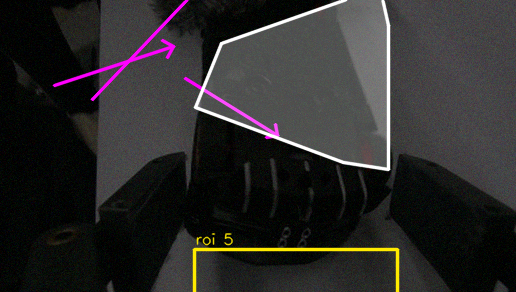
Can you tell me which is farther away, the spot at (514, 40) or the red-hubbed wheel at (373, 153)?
spot at (514, 40)
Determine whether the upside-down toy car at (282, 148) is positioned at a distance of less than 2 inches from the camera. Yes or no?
no
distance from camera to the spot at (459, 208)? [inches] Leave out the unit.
2.6
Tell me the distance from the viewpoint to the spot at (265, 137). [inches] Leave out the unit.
3.1
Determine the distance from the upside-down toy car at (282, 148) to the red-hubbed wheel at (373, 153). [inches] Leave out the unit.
1.2
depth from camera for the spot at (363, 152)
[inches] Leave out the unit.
3.4
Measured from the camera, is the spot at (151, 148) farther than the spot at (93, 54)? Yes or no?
no
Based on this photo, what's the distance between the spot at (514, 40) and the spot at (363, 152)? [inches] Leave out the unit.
5.0
